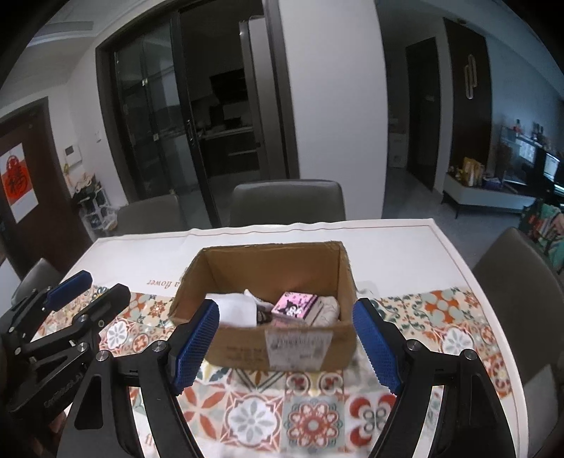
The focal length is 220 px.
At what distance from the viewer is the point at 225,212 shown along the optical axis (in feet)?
7.696

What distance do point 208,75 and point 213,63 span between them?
225 millimetres

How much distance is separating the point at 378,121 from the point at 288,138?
0.588 m

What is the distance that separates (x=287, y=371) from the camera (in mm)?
306

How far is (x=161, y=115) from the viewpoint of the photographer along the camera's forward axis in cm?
126.2

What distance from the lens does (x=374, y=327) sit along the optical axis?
0.085m

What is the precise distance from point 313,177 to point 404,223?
89.9cm

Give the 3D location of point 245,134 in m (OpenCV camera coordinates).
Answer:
(-0.597, -1.647, 2.975)

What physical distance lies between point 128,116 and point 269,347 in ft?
6.648

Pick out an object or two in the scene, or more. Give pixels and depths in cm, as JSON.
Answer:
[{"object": "white cloth", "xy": [236, 310], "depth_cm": 29.2}, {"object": "open cardboard box", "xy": [282, 347], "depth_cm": 23.9}, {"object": "table", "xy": [405, 247], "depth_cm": 51.1}]

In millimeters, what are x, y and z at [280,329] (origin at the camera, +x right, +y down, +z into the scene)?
(-5, 91, 214)

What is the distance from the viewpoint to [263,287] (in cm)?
38.2

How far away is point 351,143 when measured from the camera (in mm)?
1222

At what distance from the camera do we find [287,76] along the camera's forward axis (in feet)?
3.288

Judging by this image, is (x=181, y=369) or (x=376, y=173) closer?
(x=181, y=369)

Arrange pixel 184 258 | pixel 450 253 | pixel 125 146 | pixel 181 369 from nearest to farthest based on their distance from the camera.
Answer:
pixel 181 369 < pixel 450 253 < pixel 184 258 < pixel 125 146

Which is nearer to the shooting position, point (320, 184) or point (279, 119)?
point (320, 184)

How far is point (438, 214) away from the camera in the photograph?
6.266 ft
